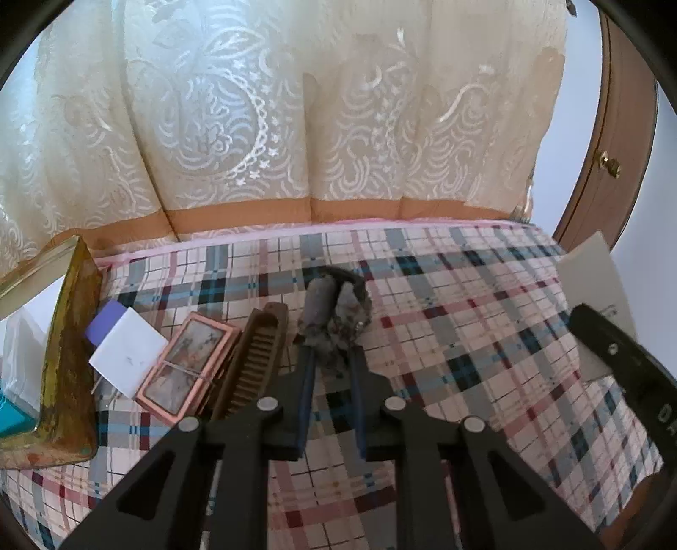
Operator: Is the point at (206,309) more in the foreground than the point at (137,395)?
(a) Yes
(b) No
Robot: (b) No
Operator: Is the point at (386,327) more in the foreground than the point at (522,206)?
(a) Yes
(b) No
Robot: (a) Yes
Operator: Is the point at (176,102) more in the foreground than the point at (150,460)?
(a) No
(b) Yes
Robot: (a) No
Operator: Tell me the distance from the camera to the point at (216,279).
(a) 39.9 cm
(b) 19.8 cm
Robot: (b) 19.8 cm
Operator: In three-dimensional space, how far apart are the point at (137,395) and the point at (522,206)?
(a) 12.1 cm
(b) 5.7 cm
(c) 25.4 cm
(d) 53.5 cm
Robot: (d) 53.5 cm
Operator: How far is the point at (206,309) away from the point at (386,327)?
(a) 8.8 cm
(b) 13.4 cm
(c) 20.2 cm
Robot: (b) 13.4 cm
